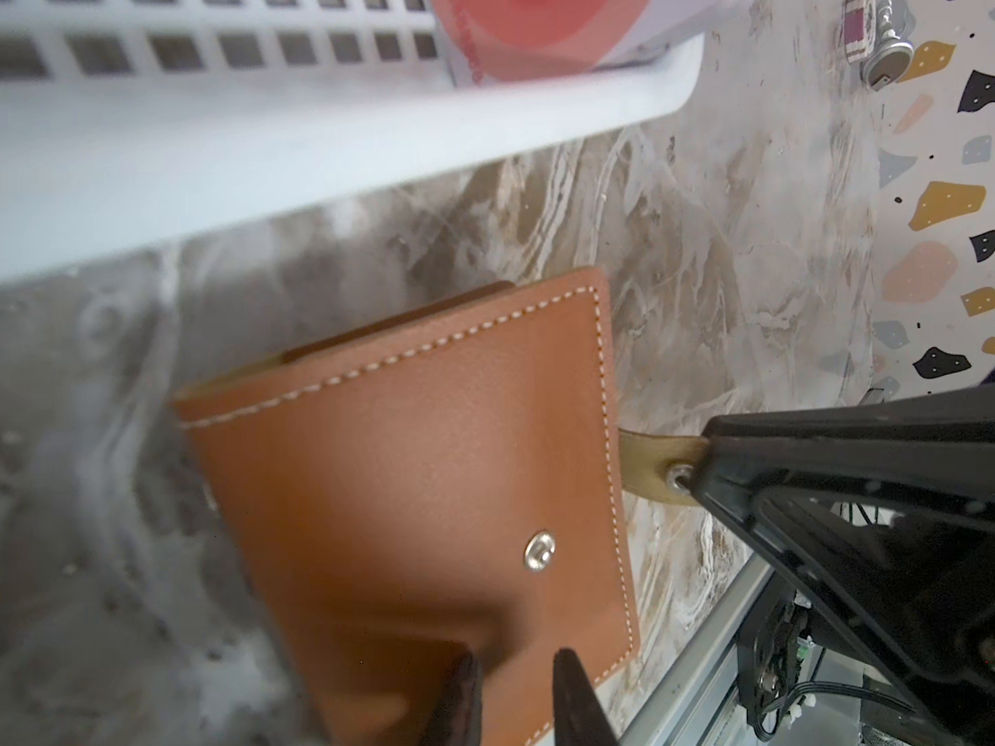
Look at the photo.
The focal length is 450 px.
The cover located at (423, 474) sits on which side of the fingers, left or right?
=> left
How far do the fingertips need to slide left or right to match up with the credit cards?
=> 0.4 centimetres right
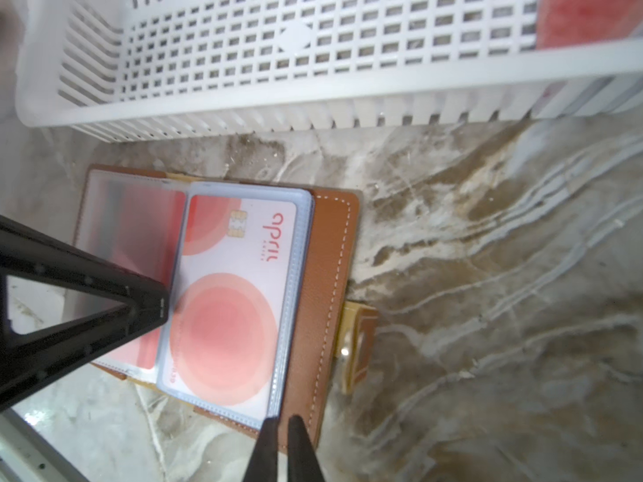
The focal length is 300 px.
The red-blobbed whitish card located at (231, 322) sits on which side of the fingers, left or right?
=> left
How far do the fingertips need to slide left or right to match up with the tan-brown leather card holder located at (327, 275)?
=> 2.0 centimetres right
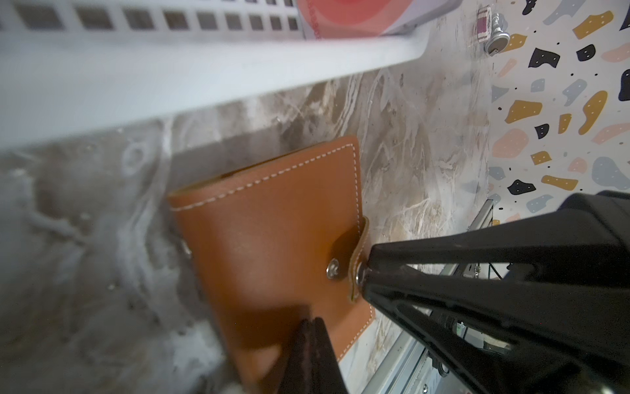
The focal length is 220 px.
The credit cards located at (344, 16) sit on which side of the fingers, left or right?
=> right
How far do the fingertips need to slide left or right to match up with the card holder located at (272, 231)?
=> 1.3 centimetres left
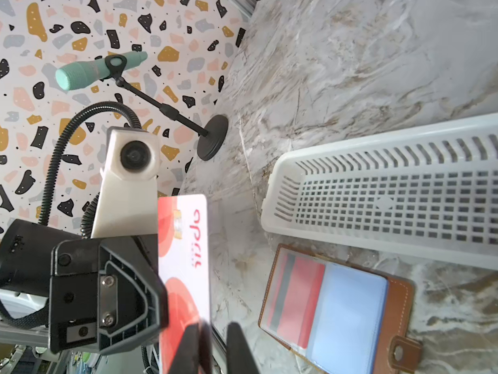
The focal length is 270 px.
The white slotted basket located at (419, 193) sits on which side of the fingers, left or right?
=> right
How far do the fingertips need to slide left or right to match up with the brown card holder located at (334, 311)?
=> 12.5 centimetres right
